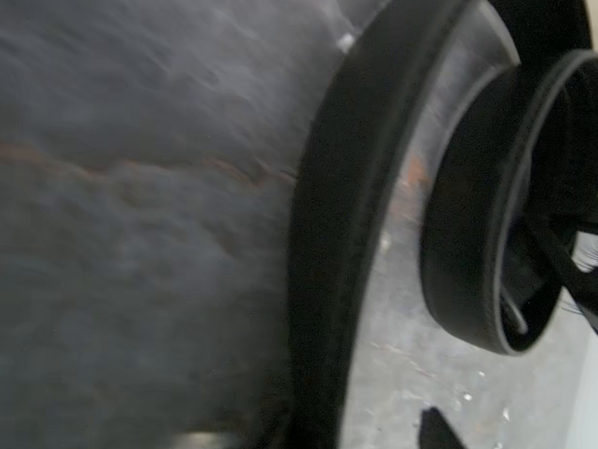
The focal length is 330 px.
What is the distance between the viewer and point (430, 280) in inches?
5.05

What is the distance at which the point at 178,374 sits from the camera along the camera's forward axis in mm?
77

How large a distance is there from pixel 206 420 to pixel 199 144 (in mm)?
60

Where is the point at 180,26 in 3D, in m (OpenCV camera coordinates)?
(-0.022, -0.035, 0.067)

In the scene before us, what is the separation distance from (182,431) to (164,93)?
2.66 inches

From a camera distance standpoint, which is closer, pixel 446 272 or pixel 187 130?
pixel 187 130

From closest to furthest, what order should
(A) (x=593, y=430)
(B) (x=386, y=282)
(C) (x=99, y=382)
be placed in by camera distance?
(C) (x=99, y=382) < (B) (x=386, y=282) < (A) (x=593, y=430)

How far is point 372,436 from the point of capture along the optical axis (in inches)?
4.98

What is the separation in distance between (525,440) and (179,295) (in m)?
0.380

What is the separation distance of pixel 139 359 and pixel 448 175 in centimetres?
11.2

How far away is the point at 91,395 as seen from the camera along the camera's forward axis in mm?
68

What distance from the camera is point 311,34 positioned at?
0.276ft

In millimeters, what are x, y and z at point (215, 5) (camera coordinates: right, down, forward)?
(-16, -41, 70)

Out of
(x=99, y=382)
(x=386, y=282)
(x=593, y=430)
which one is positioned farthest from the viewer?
(x=593, y=430)

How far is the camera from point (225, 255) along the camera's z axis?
7.9 centimetres

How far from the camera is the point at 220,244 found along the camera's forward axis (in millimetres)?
78

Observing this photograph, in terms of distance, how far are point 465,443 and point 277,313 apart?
0.182m

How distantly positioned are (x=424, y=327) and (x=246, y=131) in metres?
0.111

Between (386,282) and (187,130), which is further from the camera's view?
(386,282)

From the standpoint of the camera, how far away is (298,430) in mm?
84

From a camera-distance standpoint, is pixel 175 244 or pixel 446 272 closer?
pixel 175 244

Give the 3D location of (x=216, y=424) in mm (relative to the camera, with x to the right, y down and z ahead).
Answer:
(-19, 45, 84)

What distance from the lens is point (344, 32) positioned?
0.296 ft
